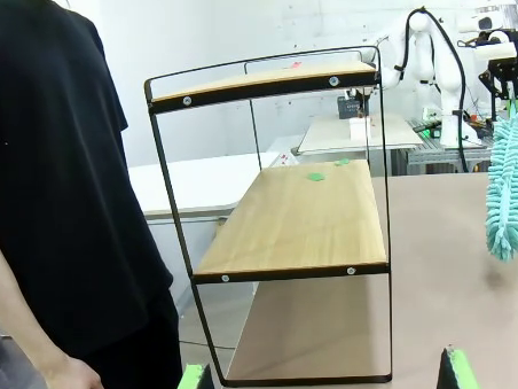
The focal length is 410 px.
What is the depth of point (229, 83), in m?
0.338
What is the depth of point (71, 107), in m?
0.520
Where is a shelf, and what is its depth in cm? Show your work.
Position in the image: (293, 219)
Edge pixels: (221, 226), (377, 212)
Span in the image = √((377 − 221)² + (226 − 212)²) = 157 px
Real span ≈ 19.8 cm
Depth = focal length × real span / span in the image = 410 × 19.8 / 157 = 51.7 cm
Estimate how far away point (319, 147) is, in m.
1.931
